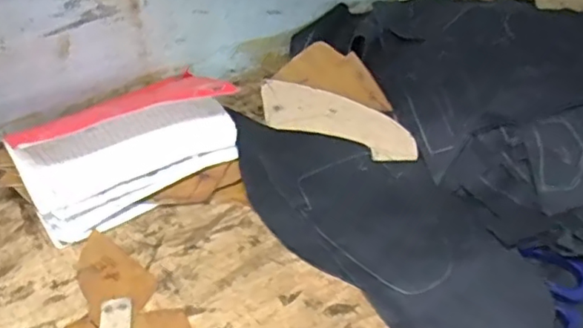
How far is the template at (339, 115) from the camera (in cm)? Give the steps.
Opposite edges: (261, 98), (417, 148)
Actual span ≈ 16.9 cm
Apparent span = √((417 − 261)² + (148 − 98)²) = 164 px
Focal length ≈ 590 px
Distance = focal length × actual span / apparent span = 590 × 16.9 / 164 = 60.8 cm
